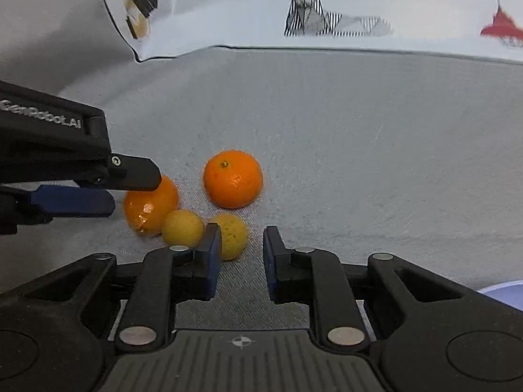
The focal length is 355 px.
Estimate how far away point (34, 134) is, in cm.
10.2
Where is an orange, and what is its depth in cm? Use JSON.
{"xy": [151, 205], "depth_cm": 20.9}
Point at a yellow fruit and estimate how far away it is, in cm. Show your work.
Pixel: (232, 235)
Opposite edges: (224, 213), (239, 256)
Size in pixels = sqrt((239 - 224)^2 + (256 - 213)^2) = 46 px
Real size ≈ 2.7 cm
Distance = focal length * real size / size in pixels = 355 * 2.7 / 46 = 20.8 cm
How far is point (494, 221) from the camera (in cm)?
18.0
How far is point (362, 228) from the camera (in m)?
0.20
